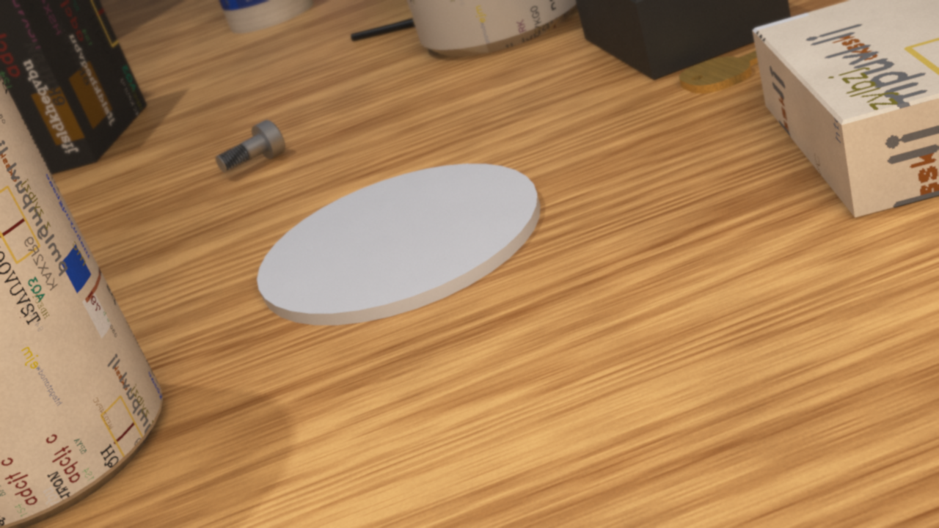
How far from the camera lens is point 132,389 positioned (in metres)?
0.272

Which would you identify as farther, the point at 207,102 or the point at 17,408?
the point at 207,102

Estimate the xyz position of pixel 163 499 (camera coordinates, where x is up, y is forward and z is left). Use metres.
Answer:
(-0.055, 0.255, 0.072)

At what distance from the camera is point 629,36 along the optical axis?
406 millimetres

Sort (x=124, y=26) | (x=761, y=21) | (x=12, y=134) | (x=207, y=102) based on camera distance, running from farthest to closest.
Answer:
(x=124, y=26)
(x=207, y=102)
(x=761, y=21)
(x=12, y=134)

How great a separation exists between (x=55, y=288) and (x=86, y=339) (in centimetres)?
1.5

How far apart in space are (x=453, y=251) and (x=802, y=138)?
104mm

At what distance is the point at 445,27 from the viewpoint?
485 millimetres

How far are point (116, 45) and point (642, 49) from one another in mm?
302

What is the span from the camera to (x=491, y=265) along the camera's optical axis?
30.6 centimetres

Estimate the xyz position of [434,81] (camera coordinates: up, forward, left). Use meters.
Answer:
(0.080, 0.476, 0.015)

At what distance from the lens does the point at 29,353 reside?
24.6cm

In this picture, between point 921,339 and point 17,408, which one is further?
point 17,408

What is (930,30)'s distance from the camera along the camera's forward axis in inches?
11.59

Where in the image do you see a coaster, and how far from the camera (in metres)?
(399,244), 0.330 metres

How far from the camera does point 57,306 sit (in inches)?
9.89

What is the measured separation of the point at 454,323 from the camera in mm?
287

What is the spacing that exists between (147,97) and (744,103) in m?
0.368

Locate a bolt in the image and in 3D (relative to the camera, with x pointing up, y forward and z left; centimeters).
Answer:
(254, 147), at (4.7, 44.0, 8.7)
